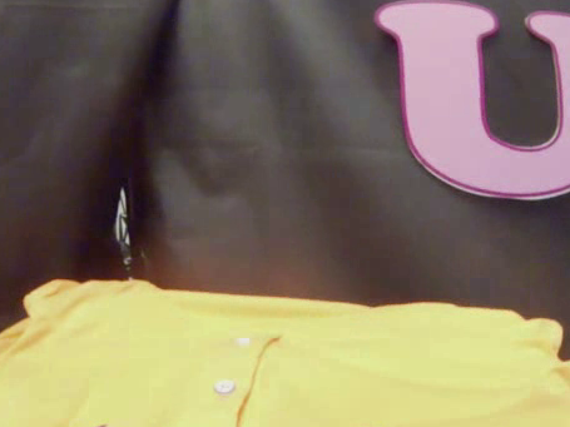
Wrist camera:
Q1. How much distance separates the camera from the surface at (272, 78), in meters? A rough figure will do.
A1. 0.54 m

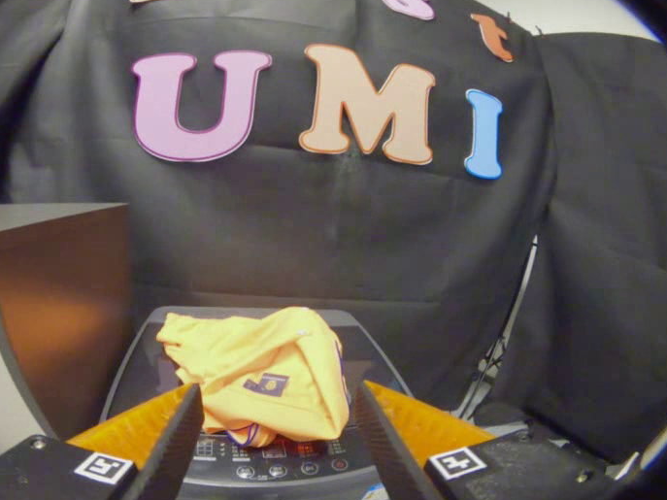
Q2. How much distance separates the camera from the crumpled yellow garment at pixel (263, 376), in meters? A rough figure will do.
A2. 0.28 m

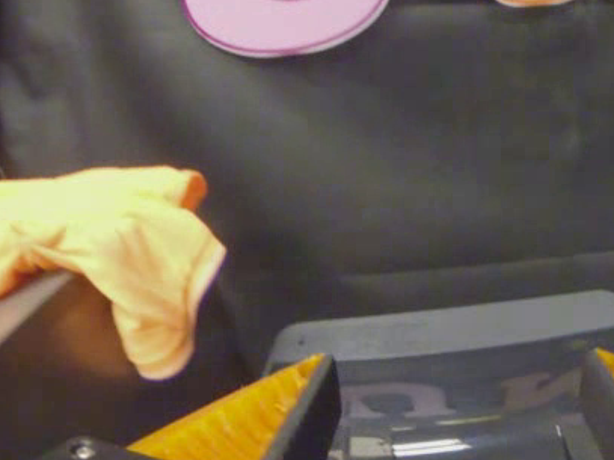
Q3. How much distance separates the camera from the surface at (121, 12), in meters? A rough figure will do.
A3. 0.56 m

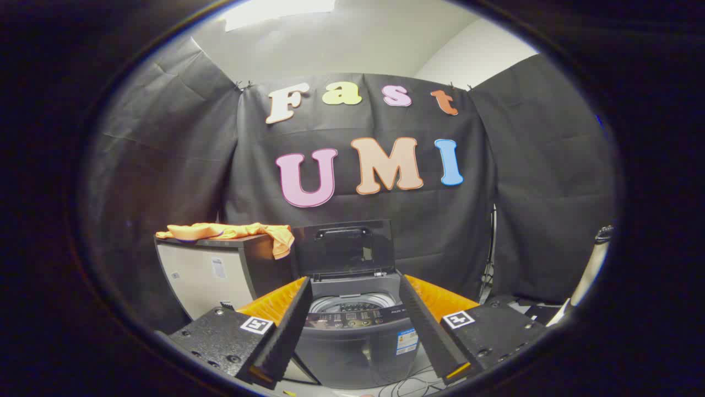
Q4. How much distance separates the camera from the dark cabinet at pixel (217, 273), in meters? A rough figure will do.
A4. 0.31 m

